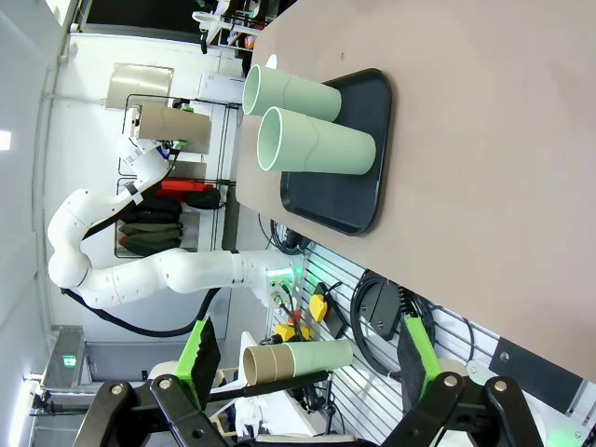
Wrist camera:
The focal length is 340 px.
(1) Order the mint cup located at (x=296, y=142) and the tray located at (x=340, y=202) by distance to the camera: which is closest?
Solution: The mint cup.
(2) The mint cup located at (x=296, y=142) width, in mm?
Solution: About 73 mm.
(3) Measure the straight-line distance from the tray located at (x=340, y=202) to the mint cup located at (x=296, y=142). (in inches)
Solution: About 7.2 in.
